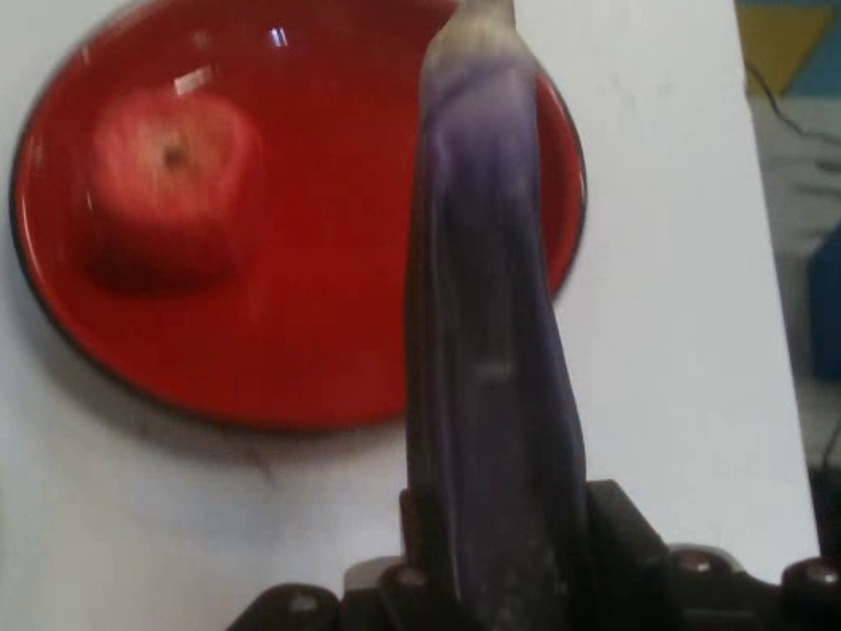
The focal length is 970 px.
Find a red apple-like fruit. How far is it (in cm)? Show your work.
Pixel: (173, 159)
Endpoints: (176, 95), (176, 284)
Size in pixels = 284 - 95 = 189 px
Physical size ~ 8.0 cm
Distance from the camera = focal length * physical size / size in pixels = 970 * 8.0 / 189 = 41.1 cm
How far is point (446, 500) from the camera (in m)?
0.17
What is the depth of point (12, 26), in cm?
49.1
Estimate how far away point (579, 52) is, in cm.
49.5
